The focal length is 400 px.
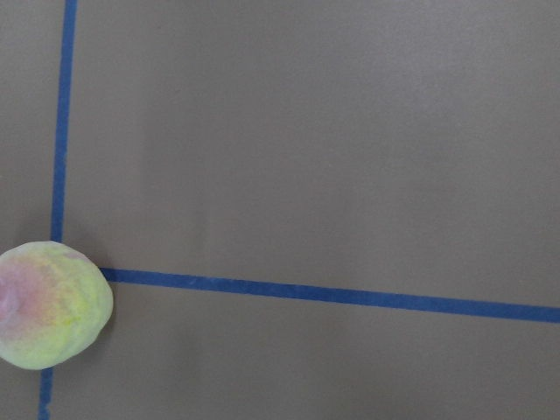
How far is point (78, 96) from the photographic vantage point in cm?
30.9

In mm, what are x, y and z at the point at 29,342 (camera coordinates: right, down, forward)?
(-147, 79, 235)

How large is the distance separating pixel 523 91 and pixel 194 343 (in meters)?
0.282

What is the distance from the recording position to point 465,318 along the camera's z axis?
10.43 inches

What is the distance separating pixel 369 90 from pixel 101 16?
0.694 ft

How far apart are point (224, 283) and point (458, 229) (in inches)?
6.44

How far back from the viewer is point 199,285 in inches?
11.45

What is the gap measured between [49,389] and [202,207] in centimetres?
18.2

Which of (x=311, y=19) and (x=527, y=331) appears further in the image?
(x=311, y=19)

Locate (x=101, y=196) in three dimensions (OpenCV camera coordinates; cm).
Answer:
(-13.5, -0.9, 30.4)

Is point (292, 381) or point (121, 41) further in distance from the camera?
point (121, 41)

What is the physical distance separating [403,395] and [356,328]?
53mm

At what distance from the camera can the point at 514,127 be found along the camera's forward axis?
264 mm

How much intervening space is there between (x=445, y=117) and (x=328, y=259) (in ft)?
0.406

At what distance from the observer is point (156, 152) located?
0.980 feet

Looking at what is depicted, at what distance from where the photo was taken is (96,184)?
305 millimetres

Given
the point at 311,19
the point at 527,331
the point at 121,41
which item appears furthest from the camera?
the point at 121,41

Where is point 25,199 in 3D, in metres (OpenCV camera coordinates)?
(-0.198, -0.007, 0.313)

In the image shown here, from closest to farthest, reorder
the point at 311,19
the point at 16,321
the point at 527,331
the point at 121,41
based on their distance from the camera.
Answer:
the point at 16,321 < the point at 527,331 < the point at 311,19 < the point at 121,41

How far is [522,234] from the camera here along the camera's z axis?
0.261 m

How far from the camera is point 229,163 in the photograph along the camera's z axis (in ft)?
0.953

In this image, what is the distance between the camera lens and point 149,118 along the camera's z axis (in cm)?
30.0

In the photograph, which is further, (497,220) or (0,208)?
(0,208)
